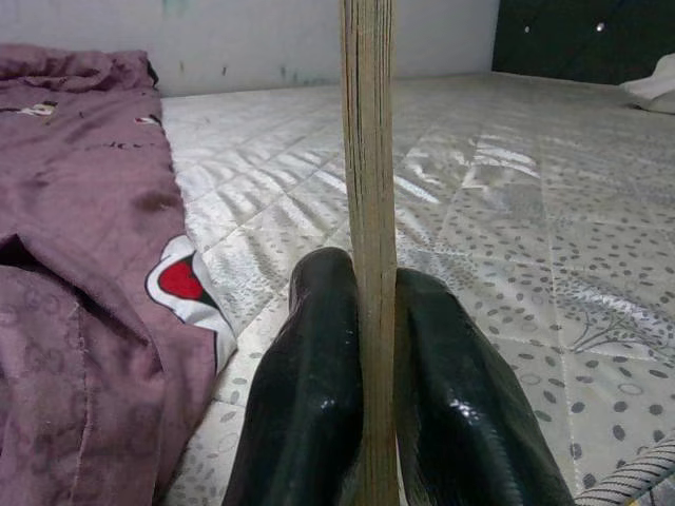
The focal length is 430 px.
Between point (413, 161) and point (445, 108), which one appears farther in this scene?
point (445, 108)

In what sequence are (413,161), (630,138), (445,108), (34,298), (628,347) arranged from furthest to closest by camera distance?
(445,108) > (630,138) > (413,161) > (628,347) > (34,298)

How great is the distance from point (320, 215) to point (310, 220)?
1.7 cm

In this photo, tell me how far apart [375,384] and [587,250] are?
33.9cm

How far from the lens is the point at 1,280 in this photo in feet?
0.43

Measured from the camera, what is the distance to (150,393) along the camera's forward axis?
0.490 feet

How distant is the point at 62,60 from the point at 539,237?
1138 millimetres

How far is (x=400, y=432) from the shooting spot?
7.4cm

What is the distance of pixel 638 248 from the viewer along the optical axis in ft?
1.16

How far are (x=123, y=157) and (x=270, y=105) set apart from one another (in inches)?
21.63

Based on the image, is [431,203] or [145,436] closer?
[145,436]

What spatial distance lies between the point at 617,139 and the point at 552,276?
50.3 cm

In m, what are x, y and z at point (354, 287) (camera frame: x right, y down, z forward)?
(0.003, 0.006, 0.077)

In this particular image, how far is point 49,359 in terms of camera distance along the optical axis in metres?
0.12

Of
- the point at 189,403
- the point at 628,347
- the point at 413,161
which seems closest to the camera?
the point at 189,403

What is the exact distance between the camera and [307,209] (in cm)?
44.6

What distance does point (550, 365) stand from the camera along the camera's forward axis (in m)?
0.23

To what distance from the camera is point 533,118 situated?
2.778 feet

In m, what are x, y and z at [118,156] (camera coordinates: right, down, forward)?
(-0.294, -0.127, 0.564)

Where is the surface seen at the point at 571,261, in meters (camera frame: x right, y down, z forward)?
(0.183, 0.008, 0.336)

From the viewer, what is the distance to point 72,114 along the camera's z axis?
787mm

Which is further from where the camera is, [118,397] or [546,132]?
[546,132]

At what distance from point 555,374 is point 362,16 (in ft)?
0.72
